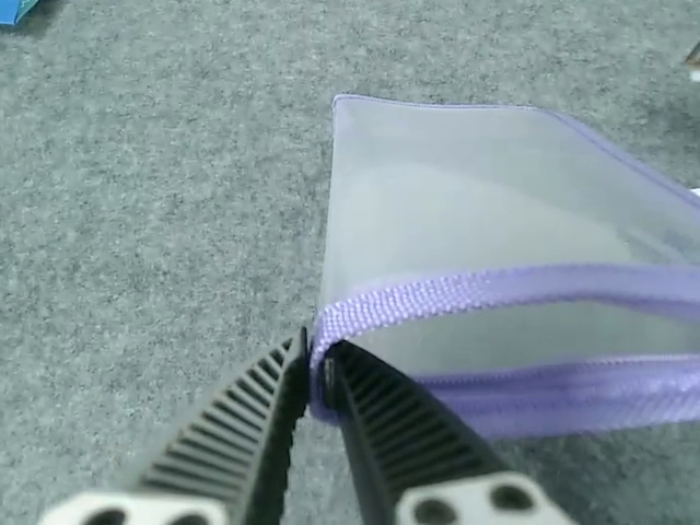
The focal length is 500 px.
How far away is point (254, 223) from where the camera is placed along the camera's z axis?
0.25 meters

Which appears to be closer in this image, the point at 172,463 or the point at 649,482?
the point at 172,463

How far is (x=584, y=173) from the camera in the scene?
8.95 inches

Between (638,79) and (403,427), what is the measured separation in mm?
254

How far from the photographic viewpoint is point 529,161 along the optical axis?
230mm

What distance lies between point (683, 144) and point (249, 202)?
22.0 cm

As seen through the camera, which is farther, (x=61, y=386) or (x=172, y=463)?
(x=61, y=386)

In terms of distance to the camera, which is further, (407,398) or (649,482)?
(649,482)

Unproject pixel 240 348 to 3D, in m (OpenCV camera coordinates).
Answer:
(-0.046, 0.042, 0.228)

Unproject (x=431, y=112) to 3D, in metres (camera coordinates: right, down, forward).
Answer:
(0.047, -0.075, 0.256)

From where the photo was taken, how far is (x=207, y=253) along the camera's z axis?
0.24 meters

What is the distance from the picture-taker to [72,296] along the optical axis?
238mm

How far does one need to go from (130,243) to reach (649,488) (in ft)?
0.85

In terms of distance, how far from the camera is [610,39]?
0.27 m

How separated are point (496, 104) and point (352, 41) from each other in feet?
0.28

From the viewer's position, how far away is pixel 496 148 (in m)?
0.23

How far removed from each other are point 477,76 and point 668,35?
10.4cm

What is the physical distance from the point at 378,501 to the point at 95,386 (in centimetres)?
19.2

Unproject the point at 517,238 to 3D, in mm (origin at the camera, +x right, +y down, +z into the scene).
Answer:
(72, -8, 204)

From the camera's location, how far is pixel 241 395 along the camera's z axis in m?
0.10

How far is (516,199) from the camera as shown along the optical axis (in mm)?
216
